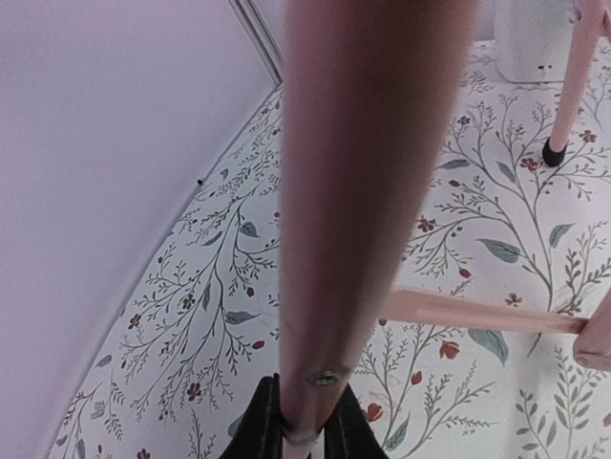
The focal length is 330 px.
<question>What's the depth to the surface at (574, 145)? Report lengths in inches. No need to be exact.</question>
<answer>8 inches.</answer>
<question>what's the gap in depth from the surface at (482, 251) to the surface at (47, 192)
Report lengths in inches. No need to be exact.</question>
<answer>3 inches.</answer>
<question>How much more distant than the surface at (177, 252) is the surface at (164, 218)? Report lengths in inches. No need to be exact.</question>
<answer>3 inches.</answer>
<question>Range to the surface at (141, 77)? Report lengths in inches. No need to be exact.</question>
<answer>15 inches.</answer>
<question>how far away is the surface at (389, 410) from the camera in this shot
Report lengths in inches. No need to be exact.</question>
<answer>6 inches.</answer>
<question>Please estimate how far the surface at (164, 218) lies from the surface at (574, 145). Report lengths in inches. No need to be exact.</question>
<answer>19 inches.</answer>
